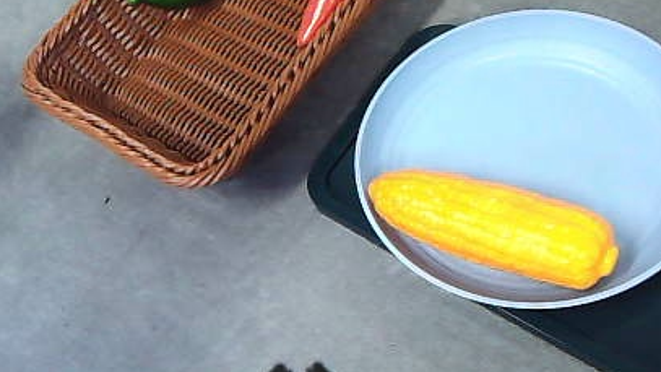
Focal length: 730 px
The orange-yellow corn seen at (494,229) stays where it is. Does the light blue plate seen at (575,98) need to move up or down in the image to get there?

down

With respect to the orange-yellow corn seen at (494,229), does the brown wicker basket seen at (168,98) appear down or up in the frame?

up

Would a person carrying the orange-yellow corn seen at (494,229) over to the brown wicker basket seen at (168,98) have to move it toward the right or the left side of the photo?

left

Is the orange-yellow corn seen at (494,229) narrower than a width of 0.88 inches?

no

